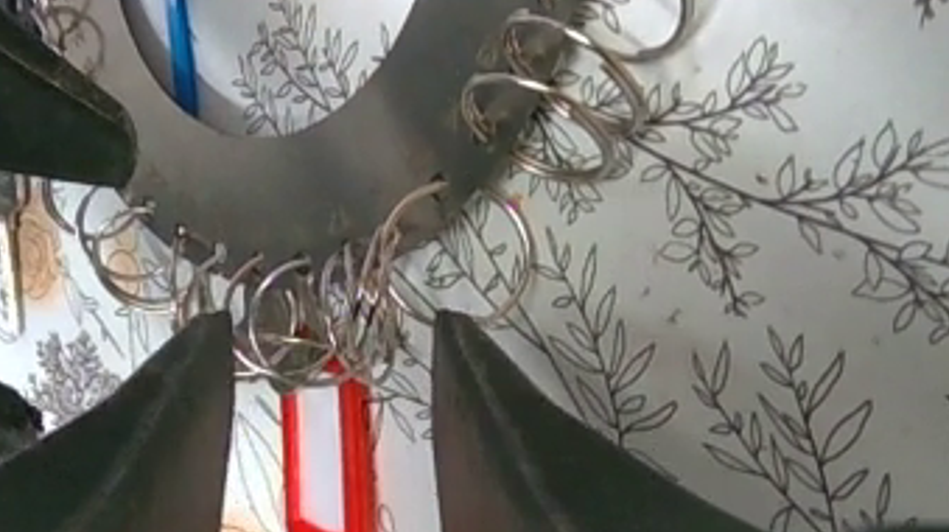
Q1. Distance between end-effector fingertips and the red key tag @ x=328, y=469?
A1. 0.064 metres

